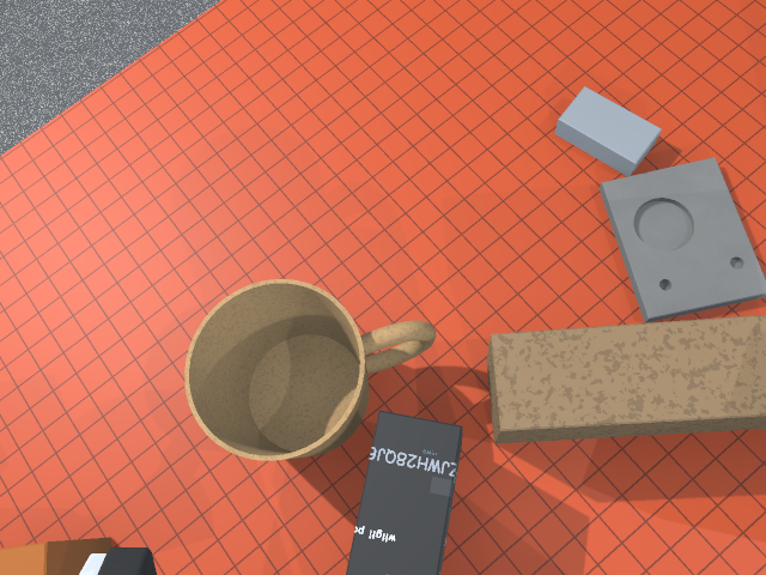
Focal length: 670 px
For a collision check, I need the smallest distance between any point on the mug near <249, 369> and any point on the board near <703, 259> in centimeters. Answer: 12.0 cm.
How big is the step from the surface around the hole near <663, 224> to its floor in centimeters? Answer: 0.4 cm.
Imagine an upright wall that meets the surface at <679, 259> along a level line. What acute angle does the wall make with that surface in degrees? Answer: 90°.
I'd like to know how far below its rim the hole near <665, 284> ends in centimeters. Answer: 0.5 cm.
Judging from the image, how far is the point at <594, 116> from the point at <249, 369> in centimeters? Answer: 25.1 cm.
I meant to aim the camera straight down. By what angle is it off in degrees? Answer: 20°.
